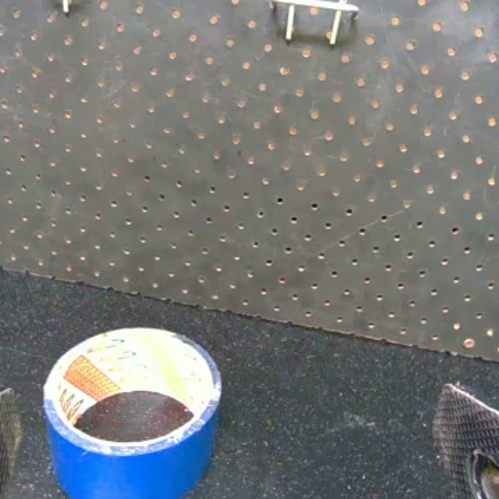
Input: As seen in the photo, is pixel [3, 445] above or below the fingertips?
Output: below
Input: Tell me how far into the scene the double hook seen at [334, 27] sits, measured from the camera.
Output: 283mm
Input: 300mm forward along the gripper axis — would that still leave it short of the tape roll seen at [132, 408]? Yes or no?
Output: no
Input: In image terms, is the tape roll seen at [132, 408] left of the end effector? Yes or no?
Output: yes
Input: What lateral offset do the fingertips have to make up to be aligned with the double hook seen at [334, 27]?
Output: 61mm to the right
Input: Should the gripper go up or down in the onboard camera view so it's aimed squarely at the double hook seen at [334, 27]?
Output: up
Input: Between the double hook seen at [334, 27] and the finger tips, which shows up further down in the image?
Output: the finger tips
